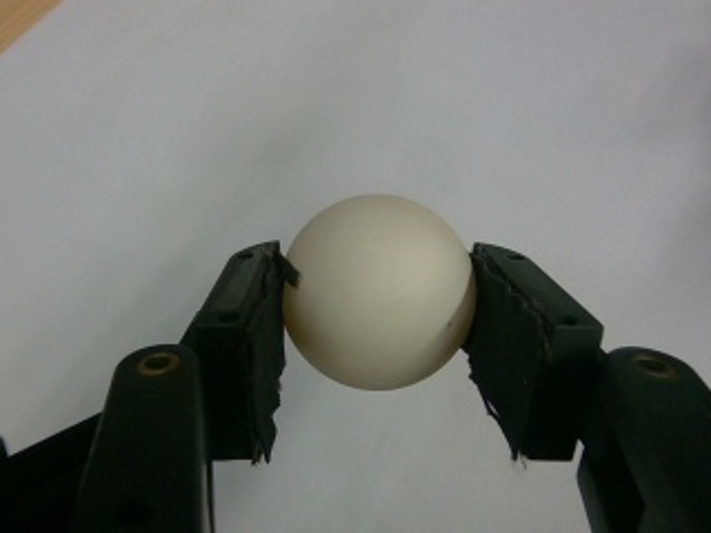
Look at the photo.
Prompt: How far does the spot at pixel (483, 27) lie from the point of view of this shot?
Response: ~11.1 inches.

Prompt: How far into the scene is the spot at pixel (516, 145), counting from the camera?
Response: ~10.3 inches.

Prompt: Give me the range from the camera to the spot at pixel (56, 292).
Response: ~8.5 inches.

Prompt: Please give distance of the spot at pixel (469, 47) from the spot at pixel (516, 145).
Response: ~2.6 inches.

Prompt: In this picture, how far from the camera is the spot at pixel (643, 83)?
Response: ~11.1 inches.

